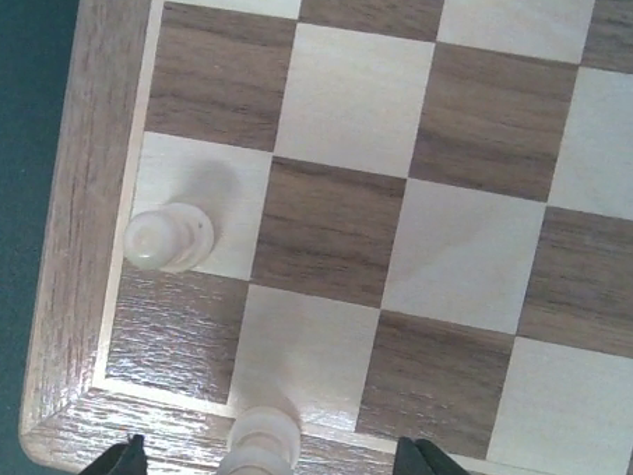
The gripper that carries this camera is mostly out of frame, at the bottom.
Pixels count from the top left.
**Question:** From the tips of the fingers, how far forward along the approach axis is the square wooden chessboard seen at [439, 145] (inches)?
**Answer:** 2.0 inches

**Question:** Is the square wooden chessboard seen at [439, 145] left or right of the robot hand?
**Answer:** Right

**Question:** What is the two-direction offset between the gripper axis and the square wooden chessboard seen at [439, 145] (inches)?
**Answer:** Right: 1.4 inches; up: 1.8 inches

